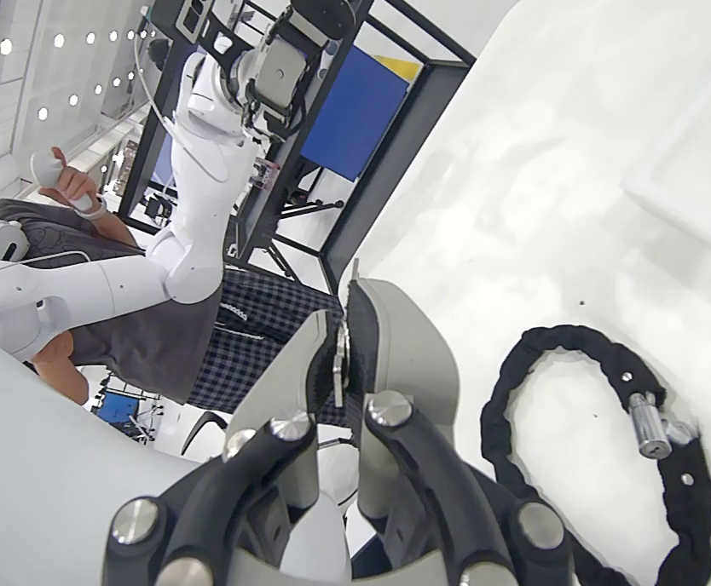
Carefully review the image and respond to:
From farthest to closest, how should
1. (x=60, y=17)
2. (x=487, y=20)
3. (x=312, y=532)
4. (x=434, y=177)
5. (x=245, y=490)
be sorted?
1. (x=60, y=17)
2. (x=487, y=20)
3. (x=434, y=177)
4. (x=312, y=532)
5. (x=245, y=490)

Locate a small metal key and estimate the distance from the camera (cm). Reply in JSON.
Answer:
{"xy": [338, 354], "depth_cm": 11.3}

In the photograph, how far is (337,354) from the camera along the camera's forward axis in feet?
0.370

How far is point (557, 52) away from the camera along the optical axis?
1.724ft

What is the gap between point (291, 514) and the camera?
88 millimetres

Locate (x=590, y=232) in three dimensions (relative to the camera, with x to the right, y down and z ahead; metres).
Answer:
(0.232, -0.062, 0.403)

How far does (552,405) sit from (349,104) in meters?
2.018

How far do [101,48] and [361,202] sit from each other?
6542 millimetres

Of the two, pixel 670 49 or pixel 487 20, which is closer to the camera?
pixel 670 49

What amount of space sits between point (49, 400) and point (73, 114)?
724.1cm

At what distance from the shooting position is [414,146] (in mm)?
1158

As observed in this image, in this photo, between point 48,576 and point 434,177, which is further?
point 434,177

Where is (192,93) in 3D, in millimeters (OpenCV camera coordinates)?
(-207, -251, 509)

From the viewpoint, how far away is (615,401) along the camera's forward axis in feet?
1.083

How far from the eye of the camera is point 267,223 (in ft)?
3.914

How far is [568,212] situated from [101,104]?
7578mm

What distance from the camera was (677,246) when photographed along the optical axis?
1.076 ft

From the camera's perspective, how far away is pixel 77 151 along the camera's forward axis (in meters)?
5.895
